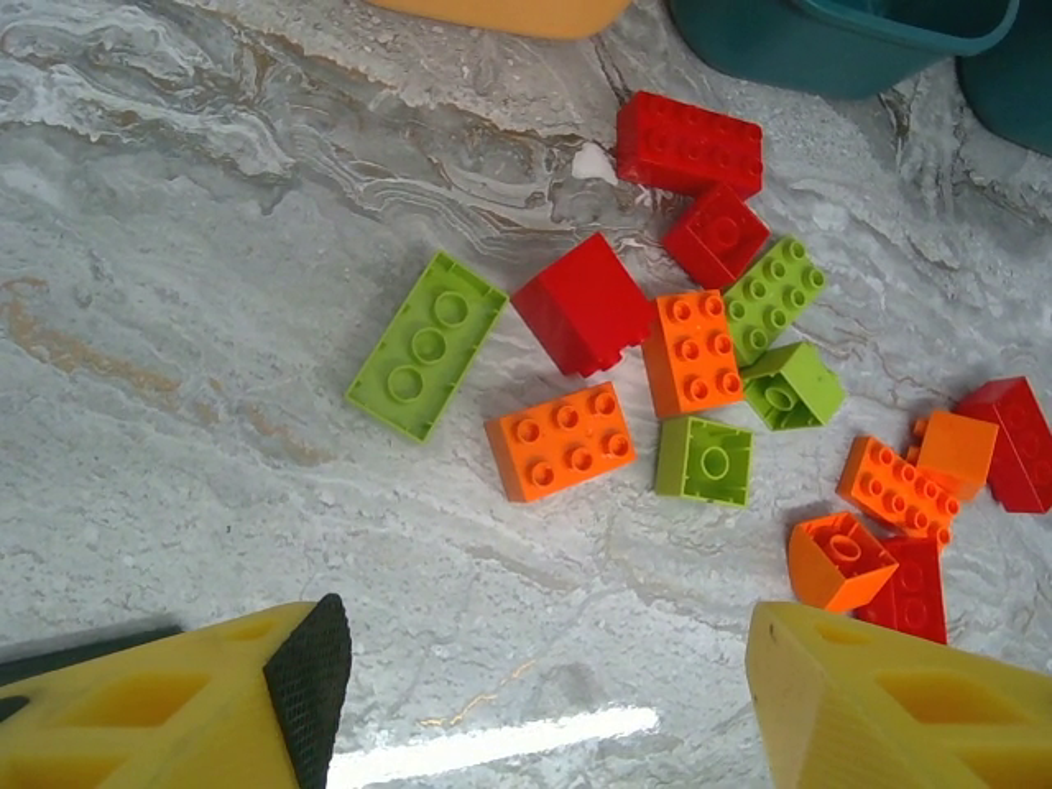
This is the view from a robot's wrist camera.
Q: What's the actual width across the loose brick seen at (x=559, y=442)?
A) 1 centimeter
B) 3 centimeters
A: B
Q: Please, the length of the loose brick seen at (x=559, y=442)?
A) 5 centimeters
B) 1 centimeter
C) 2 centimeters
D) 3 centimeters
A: A
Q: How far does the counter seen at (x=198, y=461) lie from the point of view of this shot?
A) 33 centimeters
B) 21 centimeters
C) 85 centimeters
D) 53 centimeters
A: B
